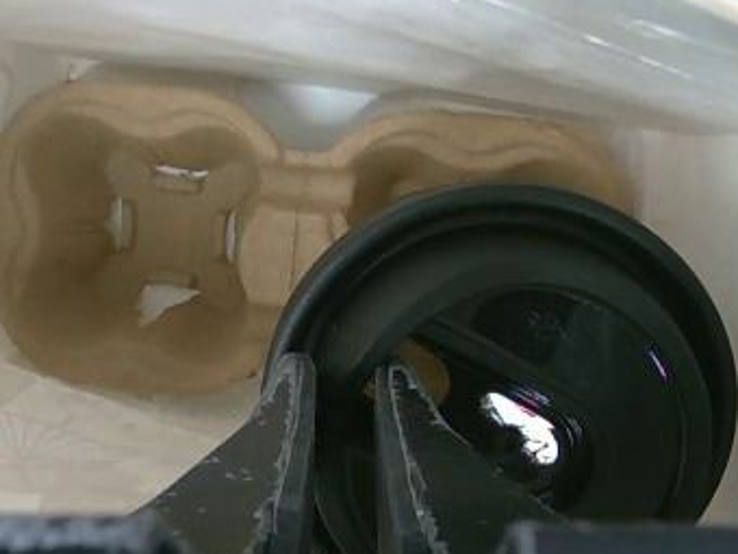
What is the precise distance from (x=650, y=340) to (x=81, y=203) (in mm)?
195

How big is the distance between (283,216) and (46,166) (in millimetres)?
77

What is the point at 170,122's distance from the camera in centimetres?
24.7

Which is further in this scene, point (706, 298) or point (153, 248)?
point (153, 248)

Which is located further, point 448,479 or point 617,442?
point 617,442

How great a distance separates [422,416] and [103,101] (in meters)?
0.17

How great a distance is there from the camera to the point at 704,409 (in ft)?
0.49

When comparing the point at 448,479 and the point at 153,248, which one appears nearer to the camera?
the point at 448,479

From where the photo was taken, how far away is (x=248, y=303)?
0.26 metres

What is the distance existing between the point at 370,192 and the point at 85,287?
0.11 meters

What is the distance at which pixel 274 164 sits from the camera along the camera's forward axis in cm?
24.5

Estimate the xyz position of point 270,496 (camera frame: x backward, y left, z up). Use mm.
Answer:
(-85, 10, -22)

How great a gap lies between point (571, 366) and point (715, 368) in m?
0.03

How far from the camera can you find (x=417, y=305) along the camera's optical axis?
14.1cm

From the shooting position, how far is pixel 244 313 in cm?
26.2

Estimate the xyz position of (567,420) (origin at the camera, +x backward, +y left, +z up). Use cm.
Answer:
(-15.2, -3.5, -2.5)

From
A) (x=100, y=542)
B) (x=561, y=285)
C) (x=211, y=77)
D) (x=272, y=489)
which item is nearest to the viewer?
(x=100, y=542)

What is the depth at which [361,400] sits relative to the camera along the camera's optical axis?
14.2cm

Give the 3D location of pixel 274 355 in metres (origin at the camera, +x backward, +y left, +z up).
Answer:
(-0.155, 0.017, -0.014)

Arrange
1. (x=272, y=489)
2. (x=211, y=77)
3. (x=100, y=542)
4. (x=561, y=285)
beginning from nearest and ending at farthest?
1. (x=100, y=542)
2. (x=272, y=489)
3. (x=561, y=285)
4. (x=211, y=77)

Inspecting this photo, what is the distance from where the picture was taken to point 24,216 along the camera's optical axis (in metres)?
0.27

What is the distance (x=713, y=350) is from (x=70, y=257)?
0.21 metres

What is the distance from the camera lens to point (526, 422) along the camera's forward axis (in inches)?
6.08
